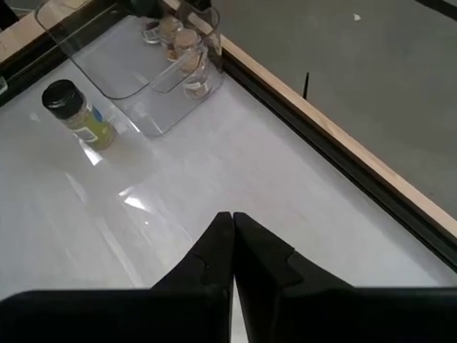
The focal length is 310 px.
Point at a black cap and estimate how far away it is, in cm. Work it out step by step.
Location: (61, 96)
Endpoints: (49, 85), (77, 113)
Apparent span = √((77 − 49)² + (113 − 85)²) = 40 px
True span ≈ 4.6 cm
Distance from the camera = focal length × true span / apparent span = 310 × 4.6 / 40 = 35.6 cm
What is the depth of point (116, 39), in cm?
54.3
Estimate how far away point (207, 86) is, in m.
0.44
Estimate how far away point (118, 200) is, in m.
0.41
